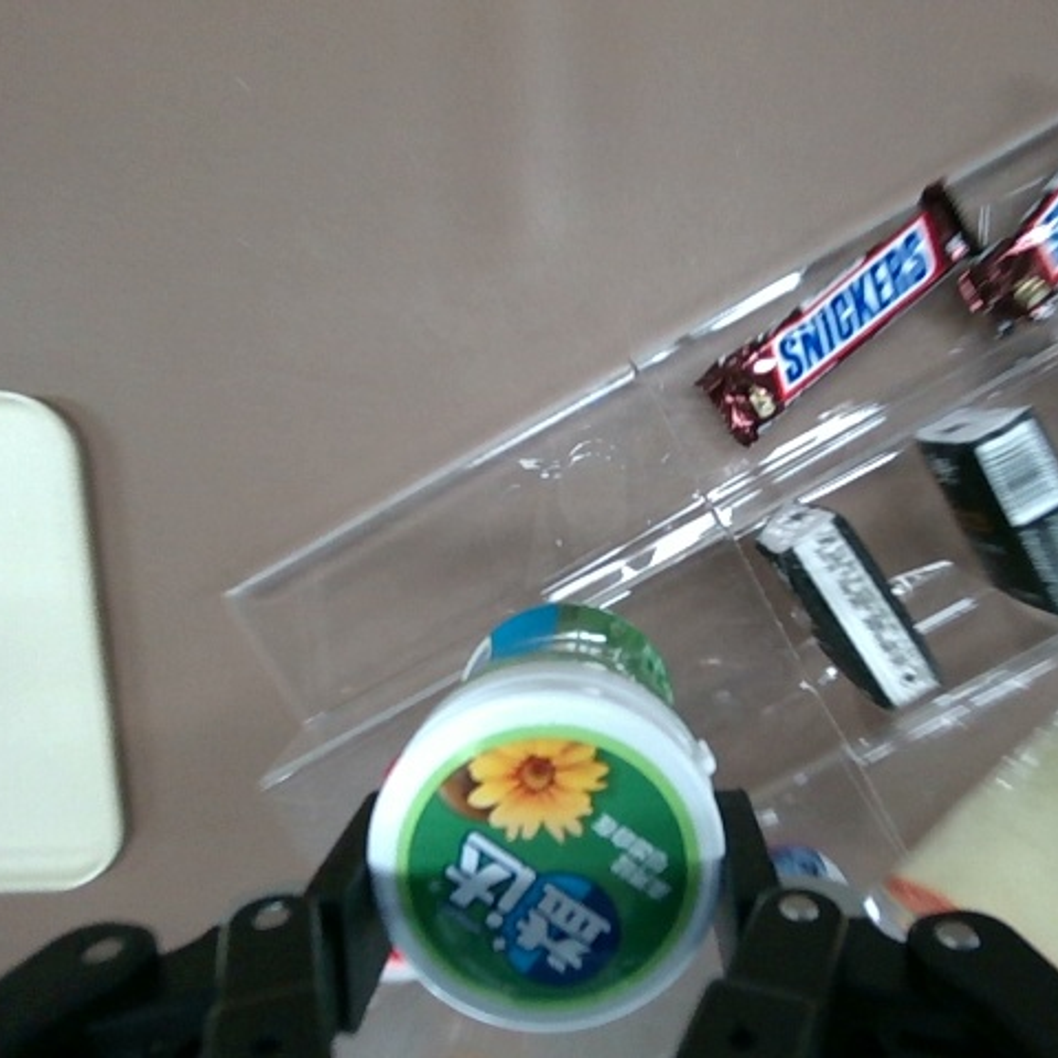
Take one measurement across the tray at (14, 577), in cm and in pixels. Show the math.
Actual size ≈ 27.3 cm
Opposite edges: (14, 393), (14, 893)
Size in the image = 893 − 393 = 500 px
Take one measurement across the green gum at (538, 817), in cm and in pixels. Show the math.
Actual size ≈ 5.3 cm
Opposite edges: (421, 728), (700, 940)
Size in the image = √((700 − 421)² + (940 − 728)²) = 350 px
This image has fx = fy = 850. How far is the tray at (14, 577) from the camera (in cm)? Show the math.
Distance from the camera = focal length × actual size / size in the image = 850 × 27.3 / 500 = 46.4 cm
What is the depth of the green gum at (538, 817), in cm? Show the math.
Distance from the camera = focal length × actual size / size in the image = 850 × 5.3 / 350 = 12.9 cm
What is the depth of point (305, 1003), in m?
0.091
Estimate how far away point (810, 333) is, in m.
0.377
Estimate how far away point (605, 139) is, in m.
0.415
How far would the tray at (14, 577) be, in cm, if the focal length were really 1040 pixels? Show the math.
Distance from the camera = focal length × actual size / size in the image = 1040 × 27.3 / 500 = 56.8 cm
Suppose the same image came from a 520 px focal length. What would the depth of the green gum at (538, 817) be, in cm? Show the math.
Distance from the camera = focal length × actual size / size in the image = 520 × 5.3 / 350 = 7.9 cm
